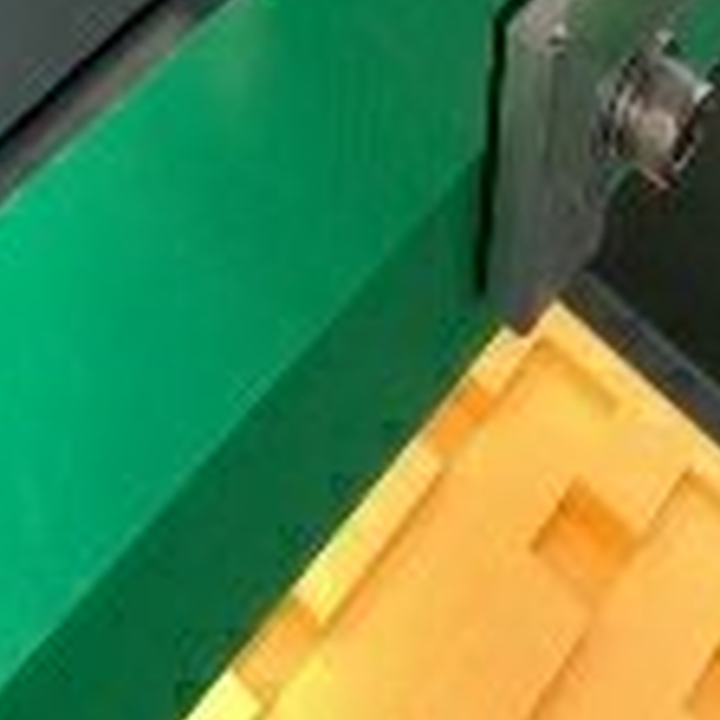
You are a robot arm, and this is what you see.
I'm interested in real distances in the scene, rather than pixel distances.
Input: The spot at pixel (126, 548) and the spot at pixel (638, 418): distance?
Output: 0.345 meters
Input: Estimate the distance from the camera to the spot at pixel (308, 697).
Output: 0.377 meters
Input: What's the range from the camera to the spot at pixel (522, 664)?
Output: 0.371 meters
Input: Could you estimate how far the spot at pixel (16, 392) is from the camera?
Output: 0.105 meters
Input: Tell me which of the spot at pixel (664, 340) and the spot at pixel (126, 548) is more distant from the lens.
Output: the spot at pixel (664, 340)
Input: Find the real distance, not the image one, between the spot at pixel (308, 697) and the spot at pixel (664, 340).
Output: 0.226 meters
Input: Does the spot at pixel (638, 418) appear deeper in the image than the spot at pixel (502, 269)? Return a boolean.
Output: true
